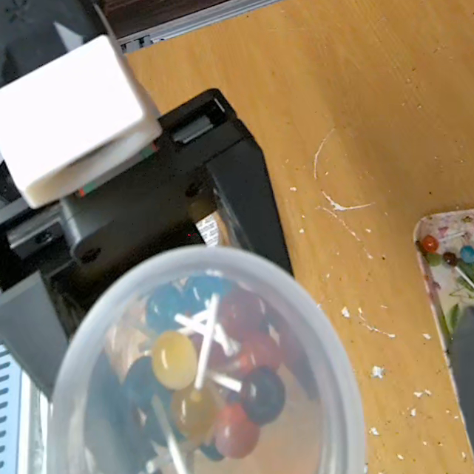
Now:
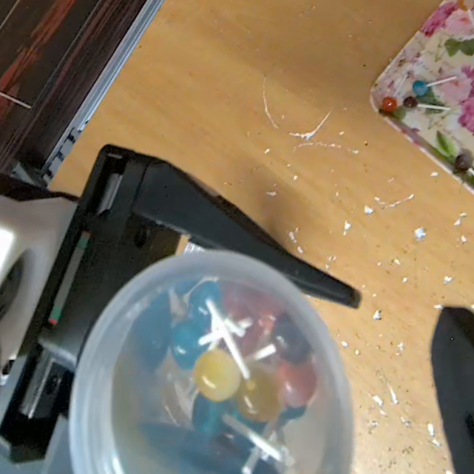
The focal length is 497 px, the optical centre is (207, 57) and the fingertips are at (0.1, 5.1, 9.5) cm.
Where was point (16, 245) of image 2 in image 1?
[135, 125]
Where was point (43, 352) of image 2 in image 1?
[55, 208]
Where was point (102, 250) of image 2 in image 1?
[160, 172]
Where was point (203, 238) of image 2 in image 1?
[244, 234]
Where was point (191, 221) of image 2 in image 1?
[242, 211]
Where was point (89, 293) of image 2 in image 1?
[127, 196]
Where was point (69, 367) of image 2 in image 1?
[67, 237]
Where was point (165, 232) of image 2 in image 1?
[210, 200]
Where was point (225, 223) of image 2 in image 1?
[273, 237]
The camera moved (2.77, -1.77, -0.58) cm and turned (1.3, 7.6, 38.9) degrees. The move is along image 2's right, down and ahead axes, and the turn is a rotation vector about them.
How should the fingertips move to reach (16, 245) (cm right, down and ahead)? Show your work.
In image 1: (135, 125)
Lens distortion: small
Corrected for the turn = (135, 125) rotated by (-1.3, -7.6, -38.9) degrees = (135, 190)
Parallax in x = 135 - 16 = 119 px
Pixels from centre = 135 - 207 = -72 px
Depth = (focal length * move right - pixels from centre * move ahead) / parallax = (497 * 2.77 - (-72) * (-0.58)) / 119 = (1376.69 - 41.76) / 119 = 1334.93 / 119 = 11.2 cm
Right of the camera: about -4.3 cm
Down from the camera: about 4.0 cm
From the fingertips = (right, down, depth) - fingertips = (-4.3, 4.0, 11.2) - (0.1, 5.1, 9.5) = (-4.4, -1.1, 1.7) cm
Between the fingers? no
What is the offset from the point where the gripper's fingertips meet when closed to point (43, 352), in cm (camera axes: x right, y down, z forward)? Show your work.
In image 1: (55, 208)
Lens distortion: small
Corrected for the turn = (55, 208) rotated by (-1.3, -7.6, -38.9) degrees = (124, 312)
Parallax in x = 124 - 43 = 81 px
Pixels from centre = 124 - 207 = -83 px
Depth = (focal length * move right - pixels from centre * move ahead) / parallax = (497 * 2.77 - (-83) * (-0.58)) / 81 = (1376.69 - 48.14) / 81 = 1328.55 / 81 = 16.4 cm
Right of the camera: about -5.4 cm
Down from the camera: about 9.1 cm
From the fingertips = (right, down, depth) - fingertips = (-5.4, 9.1, 16.4) - (0.1, 5.1, 9.5) = (-5.5, 4.0, 6.9) cm
Between the fingers? no
